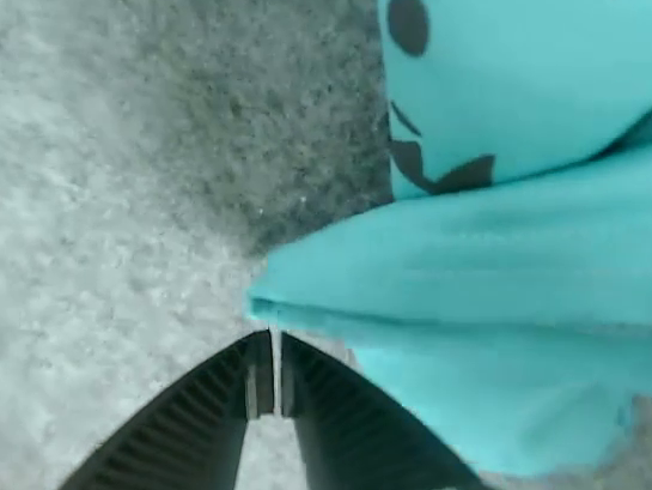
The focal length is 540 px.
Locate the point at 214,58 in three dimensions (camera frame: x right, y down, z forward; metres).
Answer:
(-0.028, -0.047, 0.136)

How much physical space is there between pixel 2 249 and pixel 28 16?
64 millimetres

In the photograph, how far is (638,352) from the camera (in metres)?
0.152

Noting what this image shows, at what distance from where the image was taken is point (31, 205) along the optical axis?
148 millimetres

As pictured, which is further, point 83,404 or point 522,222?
point 83,404

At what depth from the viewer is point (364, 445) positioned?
0.093 m

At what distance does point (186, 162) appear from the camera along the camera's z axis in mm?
145

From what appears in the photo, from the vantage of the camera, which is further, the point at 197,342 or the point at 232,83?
the point at 197,342

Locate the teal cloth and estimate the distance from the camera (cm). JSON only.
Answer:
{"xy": [498, 277], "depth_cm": 13.9}

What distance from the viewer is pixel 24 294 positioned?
15.7cm

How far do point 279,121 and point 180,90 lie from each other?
27 millimetres

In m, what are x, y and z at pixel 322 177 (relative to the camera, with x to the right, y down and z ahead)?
(-0.001, -0.018, 0.146)

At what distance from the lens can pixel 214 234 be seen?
0.497 ft

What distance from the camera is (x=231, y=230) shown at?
15.1 cm

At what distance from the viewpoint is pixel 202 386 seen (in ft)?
0.355

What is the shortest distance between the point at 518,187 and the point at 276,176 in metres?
0.062

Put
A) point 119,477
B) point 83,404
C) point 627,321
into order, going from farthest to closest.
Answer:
point 83,404 > point 627,321 > point 119,477

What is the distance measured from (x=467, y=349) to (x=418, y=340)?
1.3 centimetres
